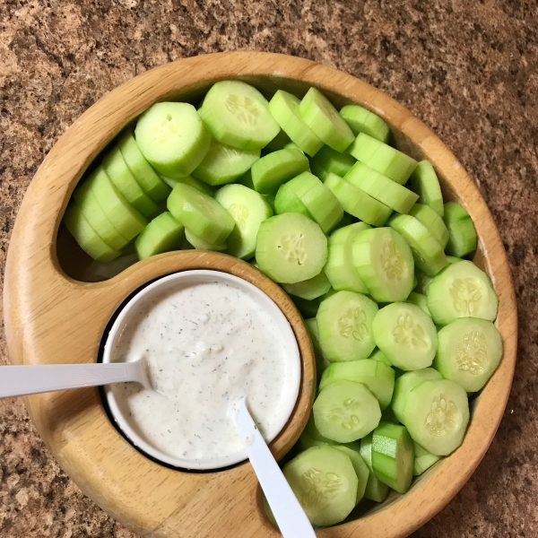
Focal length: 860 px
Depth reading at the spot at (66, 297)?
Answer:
around 479 mm
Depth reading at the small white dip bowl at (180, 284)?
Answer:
around 502 mm
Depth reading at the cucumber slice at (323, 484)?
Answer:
around 501 mm
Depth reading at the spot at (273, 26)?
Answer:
around 596 mm
